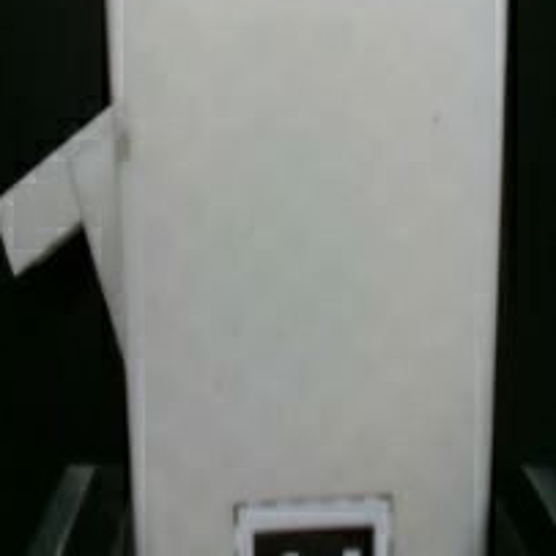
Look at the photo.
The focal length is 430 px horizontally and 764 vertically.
| pixel column 499, row 384 behind pixel column 201, row 242 (depth) | 7.1 inches |
| pixel column 36, row 475 compared to pixel column 447, row 401, nearer | pixel column 447, row 401 |
| pixel column 508, row 105 range from camera | 9.1 inches |
| lens-to-pixel column 551, row 124 distance | 9.1 inches |
| estimated depth of pixel column 20, row 116 | 8.7 inches |
| 3D distance between pixel column 447, row 401 and pixel column 499, row 384 | 8.1 inches |
